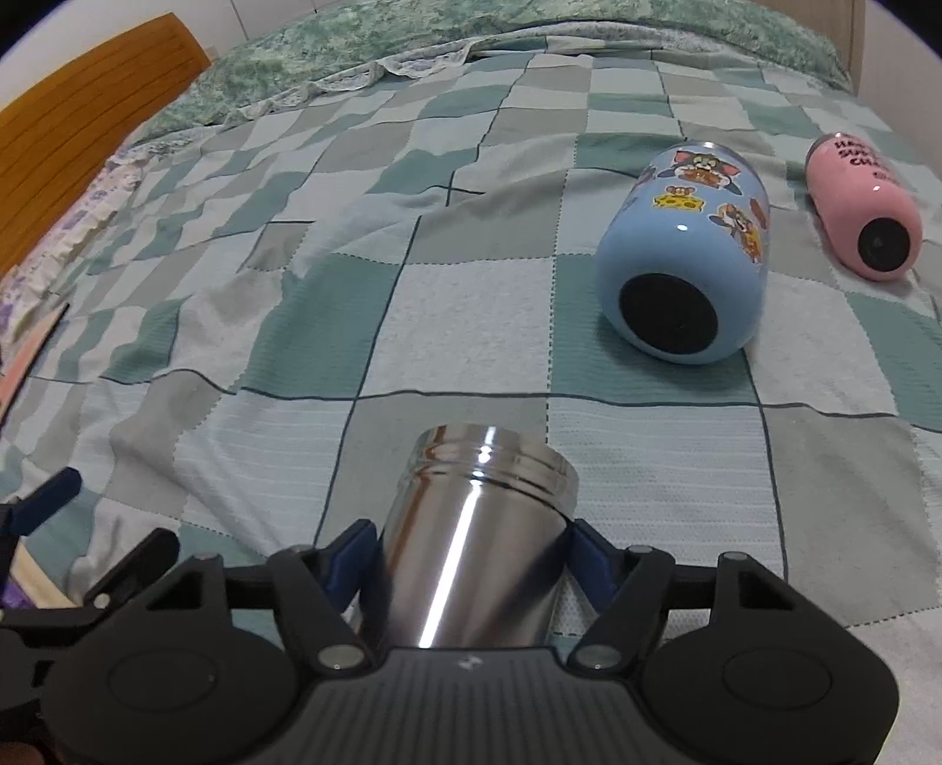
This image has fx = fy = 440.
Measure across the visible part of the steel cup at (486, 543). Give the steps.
Actual size ≈ 5.4 cm
Edges: (383, 527), (566, 557)
Size in the image = √((566 - 383)² + (557 - 527)²) = 185 px
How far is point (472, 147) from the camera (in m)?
0.37
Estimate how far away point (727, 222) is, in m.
0.14
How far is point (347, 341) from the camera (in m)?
0.25
